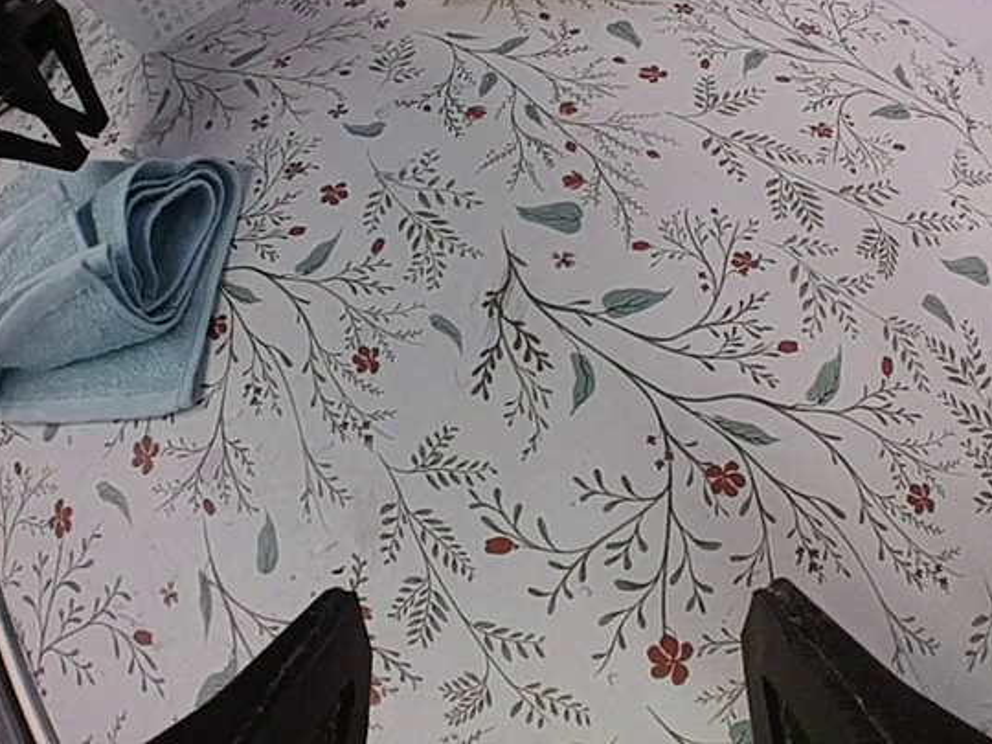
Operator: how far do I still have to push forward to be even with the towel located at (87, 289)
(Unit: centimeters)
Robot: 15.5 cm.
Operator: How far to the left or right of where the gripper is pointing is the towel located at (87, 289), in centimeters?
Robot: Left 21.5 cm.
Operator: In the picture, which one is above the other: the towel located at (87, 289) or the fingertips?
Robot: The towel located at (87, 289).
